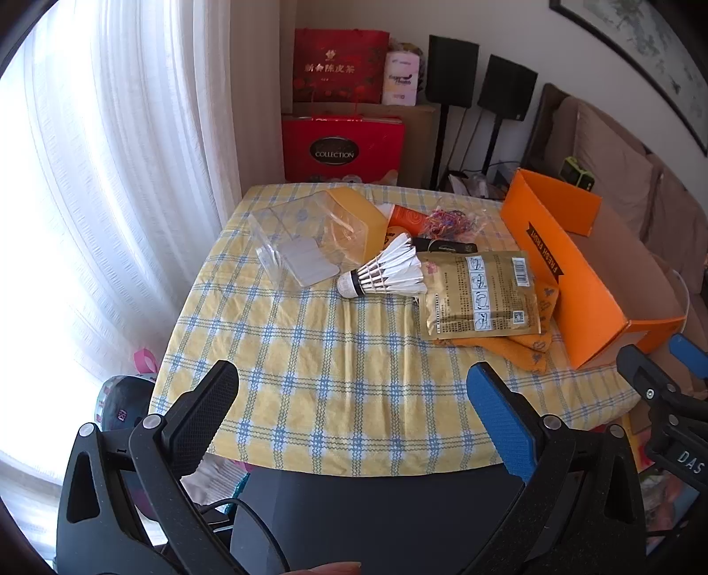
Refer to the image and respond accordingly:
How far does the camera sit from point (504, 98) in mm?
656

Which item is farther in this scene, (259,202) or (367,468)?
(259,202)

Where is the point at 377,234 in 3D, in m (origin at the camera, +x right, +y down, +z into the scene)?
(0.028, -0.054, 0.285)

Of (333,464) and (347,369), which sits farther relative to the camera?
(347,369)

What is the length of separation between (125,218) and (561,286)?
1.898ft

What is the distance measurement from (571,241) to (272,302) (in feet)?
1.120

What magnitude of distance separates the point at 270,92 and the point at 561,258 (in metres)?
0.533

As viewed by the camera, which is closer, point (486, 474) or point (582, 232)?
point (486, 474)

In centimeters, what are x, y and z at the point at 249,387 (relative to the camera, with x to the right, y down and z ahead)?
(-8.8, 8.8, 21.3)

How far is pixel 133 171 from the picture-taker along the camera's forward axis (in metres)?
0.252

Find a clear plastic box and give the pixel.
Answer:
(305, 239)

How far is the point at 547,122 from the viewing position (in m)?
0.769

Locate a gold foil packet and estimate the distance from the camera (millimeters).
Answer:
(480, 294), 243 millimeters

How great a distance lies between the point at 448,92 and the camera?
0.626 m

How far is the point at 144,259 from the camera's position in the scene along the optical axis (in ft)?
1.102

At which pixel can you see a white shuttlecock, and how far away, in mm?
(385, 270), 261 mm

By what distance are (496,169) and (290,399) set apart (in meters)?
1.219

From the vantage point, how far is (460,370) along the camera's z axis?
0.231 metres

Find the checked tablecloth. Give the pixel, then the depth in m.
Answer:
(336, 354), 0.239 m

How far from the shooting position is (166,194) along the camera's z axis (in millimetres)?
310

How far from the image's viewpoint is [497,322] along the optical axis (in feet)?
0.767
